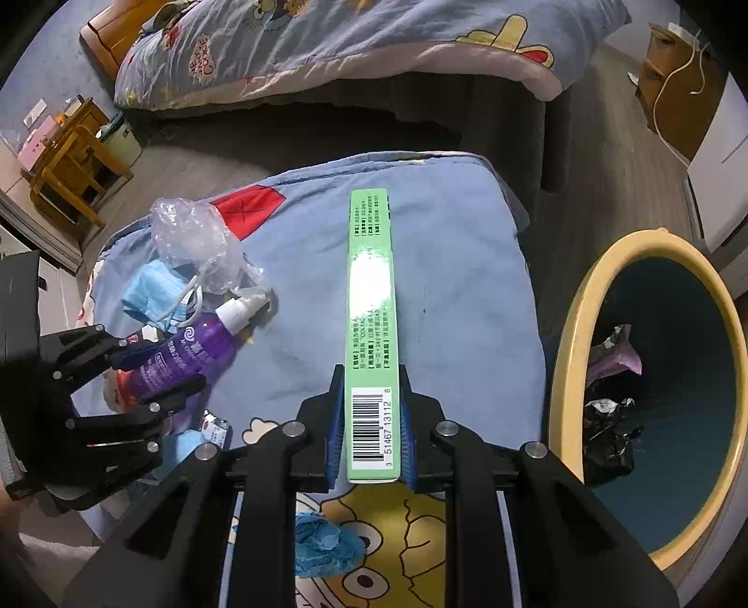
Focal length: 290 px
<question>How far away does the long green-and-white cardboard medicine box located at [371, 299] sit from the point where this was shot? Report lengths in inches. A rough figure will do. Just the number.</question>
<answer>4</answer>
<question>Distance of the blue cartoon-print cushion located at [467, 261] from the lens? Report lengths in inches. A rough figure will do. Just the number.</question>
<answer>7</answer>
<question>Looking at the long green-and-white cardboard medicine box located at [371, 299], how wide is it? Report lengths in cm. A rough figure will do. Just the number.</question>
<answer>2</answer>
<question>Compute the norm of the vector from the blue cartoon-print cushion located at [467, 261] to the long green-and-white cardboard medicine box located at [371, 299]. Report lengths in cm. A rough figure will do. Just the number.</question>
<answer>10</answer>
